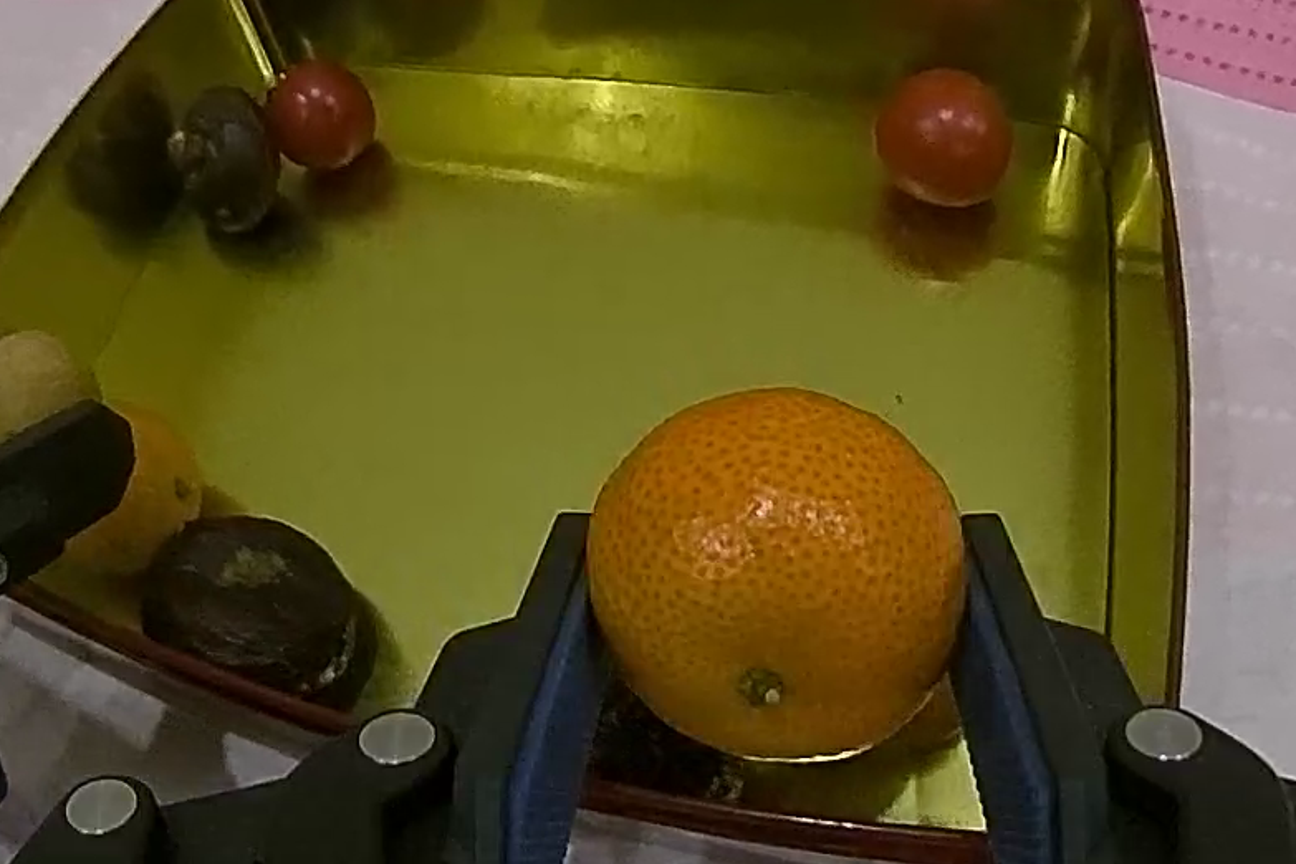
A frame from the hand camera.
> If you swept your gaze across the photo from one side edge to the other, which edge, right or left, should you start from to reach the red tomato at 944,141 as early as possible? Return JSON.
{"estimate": "right"}
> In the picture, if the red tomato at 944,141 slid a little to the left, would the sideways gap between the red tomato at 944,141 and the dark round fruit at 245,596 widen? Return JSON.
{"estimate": "no"}
